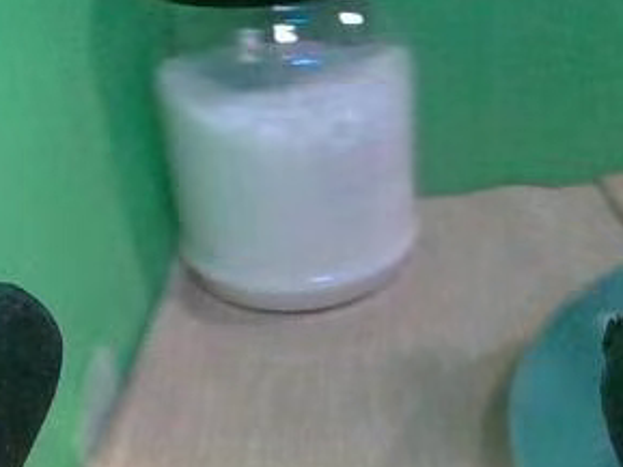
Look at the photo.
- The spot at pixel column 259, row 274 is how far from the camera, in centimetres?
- 36.1 cm.
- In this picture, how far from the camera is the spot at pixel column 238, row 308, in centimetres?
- 37.1 cm.
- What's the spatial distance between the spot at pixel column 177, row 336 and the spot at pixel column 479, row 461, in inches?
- 5.3 in.
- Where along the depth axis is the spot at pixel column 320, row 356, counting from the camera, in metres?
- 0.340 m.
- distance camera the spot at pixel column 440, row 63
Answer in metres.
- 0.421 m.
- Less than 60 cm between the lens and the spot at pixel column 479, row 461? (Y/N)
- Y.
